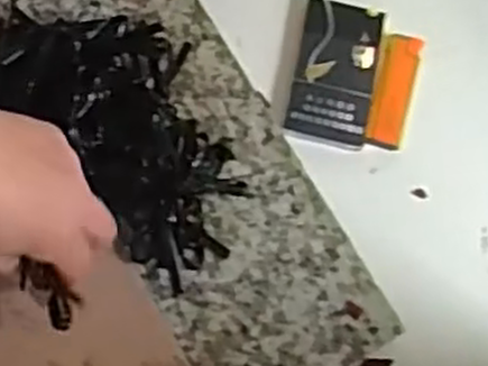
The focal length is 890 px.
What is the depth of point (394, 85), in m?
0.601
